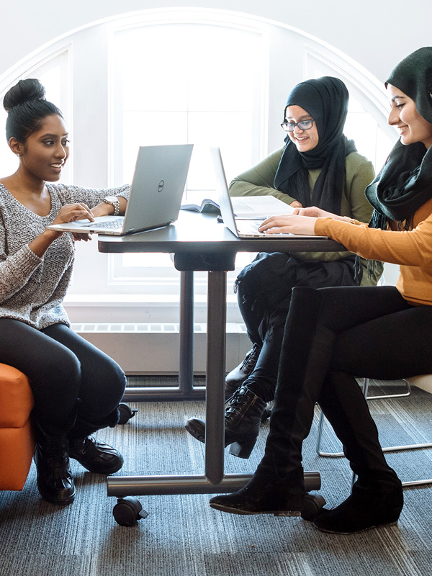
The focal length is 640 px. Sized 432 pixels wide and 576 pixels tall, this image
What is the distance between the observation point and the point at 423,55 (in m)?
1.67

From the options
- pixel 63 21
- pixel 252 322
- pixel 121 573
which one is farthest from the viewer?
pixel 63 21

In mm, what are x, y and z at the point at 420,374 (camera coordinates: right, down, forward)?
(517, 220, 1617)

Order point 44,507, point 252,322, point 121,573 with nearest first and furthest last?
point 121,573 < point 44,507 < point 252,322

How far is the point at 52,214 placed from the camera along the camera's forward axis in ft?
6.43

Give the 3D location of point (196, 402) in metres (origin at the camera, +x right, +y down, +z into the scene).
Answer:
(-0.08, 0.47, 2.62)

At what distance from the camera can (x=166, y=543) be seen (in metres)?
1.64

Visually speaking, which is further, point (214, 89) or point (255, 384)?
point (214, 89)

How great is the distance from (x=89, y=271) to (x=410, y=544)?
1932mm

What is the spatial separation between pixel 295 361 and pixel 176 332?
124 centimetres

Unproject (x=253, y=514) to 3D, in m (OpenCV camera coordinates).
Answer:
(0.09, 0.56, 1.59)

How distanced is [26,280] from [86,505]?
2.16 ft

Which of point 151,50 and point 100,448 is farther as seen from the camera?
point 151,50

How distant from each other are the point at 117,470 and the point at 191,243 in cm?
87

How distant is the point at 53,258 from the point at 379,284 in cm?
155

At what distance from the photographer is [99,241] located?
1.47 metres

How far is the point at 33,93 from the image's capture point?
1.89 m

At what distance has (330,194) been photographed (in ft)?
7.12

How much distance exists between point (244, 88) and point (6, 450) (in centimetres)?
203

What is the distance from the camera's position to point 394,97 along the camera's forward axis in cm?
173

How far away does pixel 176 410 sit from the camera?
8.35 feet

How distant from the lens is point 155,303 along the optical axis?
2955 mm

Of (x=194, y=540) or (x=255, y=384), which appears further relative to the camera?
(x=255, y=384)
